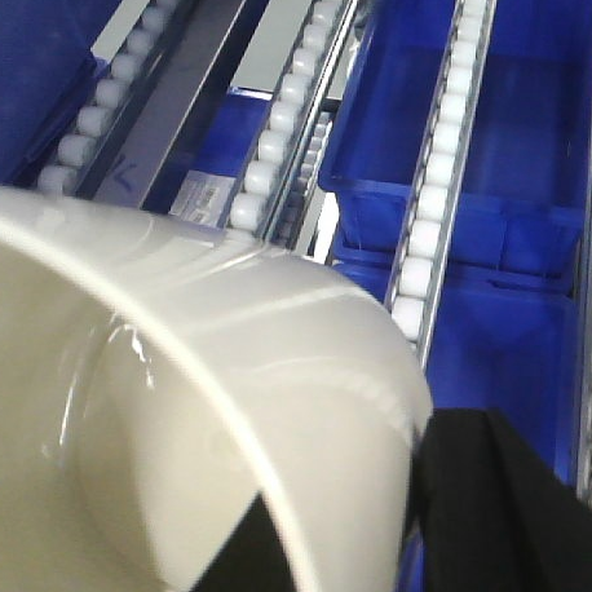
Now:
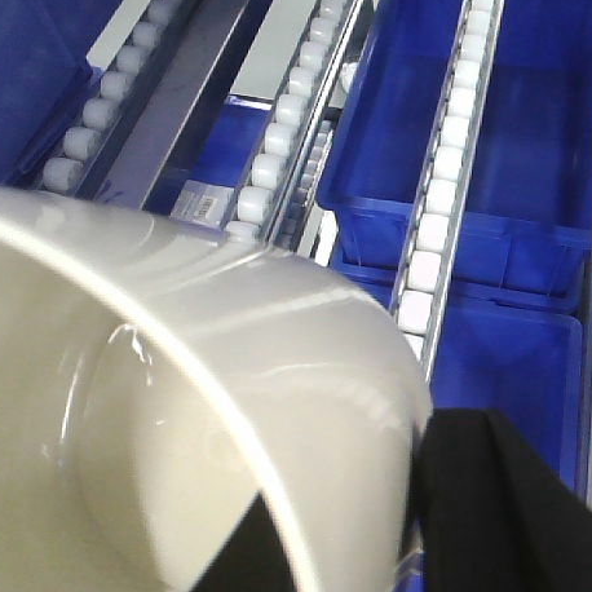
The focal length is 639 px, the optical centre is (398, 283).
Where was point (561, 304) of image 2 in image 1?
[556, 285]
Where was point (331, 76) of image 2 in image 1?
[331, 62]
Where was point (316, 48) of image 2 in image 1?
[318, 31]
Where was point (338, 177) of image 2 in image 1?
[339, 160]
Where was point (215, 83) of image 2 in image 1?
[222, 64]
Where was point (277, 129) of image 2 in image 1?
[282, 107]
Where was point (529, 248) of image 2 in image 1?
[525, 229]
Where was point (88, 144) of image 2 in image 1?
[101, 121]
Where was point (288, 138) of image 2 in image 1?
[293, 116]
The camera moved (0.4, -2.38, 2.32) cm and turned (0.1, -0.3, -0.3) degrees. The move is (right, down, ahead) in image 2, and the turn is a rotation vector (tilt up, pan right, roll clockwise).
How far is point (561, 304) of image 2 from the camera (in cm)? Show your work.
Match in image 1: (556, 285)
Lens distortion: small
With the camera's turn undone = (556, 285) rotated by (-0.1, 0.3, 0.3) degrees = (560, 287)
Disparity in y = 287 − 304 = -17 px
Pixels from centre = 287 − 283 = 4 px
Depth = (focal length × move down − pixels from centre × move ahead) ÷ disparity = (639 × (-2.38) − 4 × 2.32) ÷ (-17) = (-1520.82 − 9.28) ÷ (-17) = -1530.1 ÷ (-17) = 90.0 cm
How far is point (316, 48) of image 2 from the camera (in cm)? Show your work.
Match in image 1: (318, 31)
Lens distortion: small
With the camera's turn undone = (318, 31) rotated by (-0.1, 0.3, 0.3) degrees = (323, 32)
Disparity in y = 32 − 48 = -16 px
Pixels from centre = 32 − 283 = -251 px
Depth = (focal length × move down − pixels from centre × move ahead) ÷ disparity = (639 × (-2.38) − (-251) × 2.32) ÷ (-16) = (-1520.82 − (-582.32)) ÷ (-16) = -938.5 ÷ (-16) = 58.7 cm
